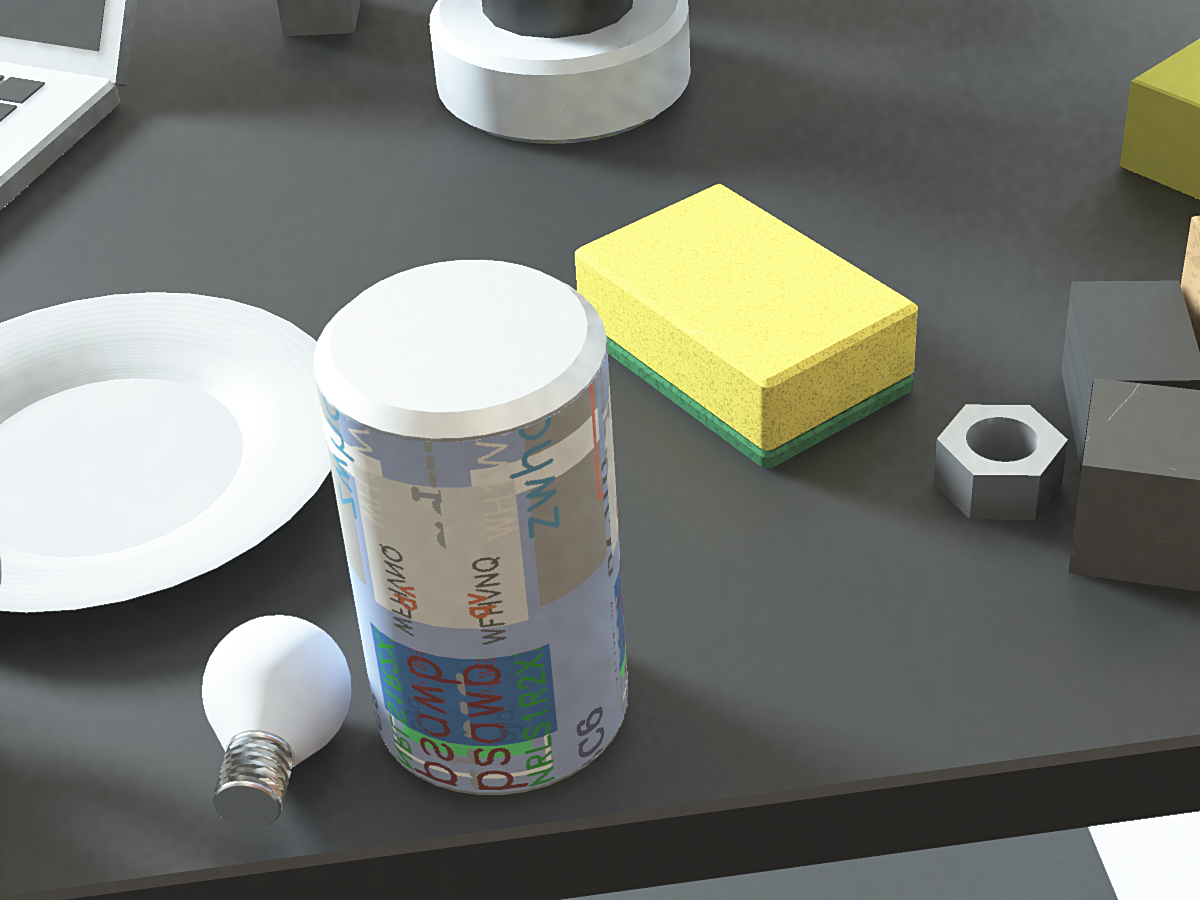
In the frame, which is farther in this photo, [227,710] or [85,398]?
[85,398]

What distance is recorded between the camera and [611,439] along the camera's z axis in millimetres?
463

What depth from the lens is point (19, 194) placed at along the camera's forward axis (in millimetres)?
739

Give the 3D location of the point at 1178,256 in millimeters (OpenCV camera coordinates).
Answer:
(194, -65, 669)

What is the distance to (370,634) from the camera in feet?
1.579

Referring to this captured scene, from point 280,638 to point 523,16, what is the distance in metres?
0.320

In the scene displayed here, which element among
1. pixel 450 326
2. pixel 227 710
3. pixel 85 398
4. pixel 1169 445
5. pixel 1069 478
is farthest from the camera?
pixel 85 398

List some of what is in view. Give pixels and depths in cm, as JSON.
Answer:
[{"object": "sponge", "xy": [749, 323], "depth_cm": 59.5}, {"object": "bulb", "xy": [271, 710], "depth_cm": 48.7}]

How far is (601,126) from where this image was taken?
741 millimetres

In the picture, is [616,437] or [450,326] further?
[616,437]

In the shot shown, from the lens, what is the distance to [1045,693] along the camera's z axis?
518 mm

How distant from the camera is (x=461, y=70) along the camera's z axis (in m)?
0.741

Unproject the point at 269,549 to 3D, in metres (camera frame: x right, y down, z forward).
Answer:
(-0.096, 0.029, 0.578)

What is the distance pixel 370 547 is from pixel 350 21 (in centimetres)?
41.9

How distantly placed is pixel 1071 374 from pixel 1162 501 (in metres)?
0.083

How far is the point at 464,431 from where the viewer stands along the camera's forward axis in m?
0.424

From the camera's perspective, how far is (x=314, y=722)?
1.619 feet

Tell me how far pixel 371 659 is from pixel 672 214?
215 mm
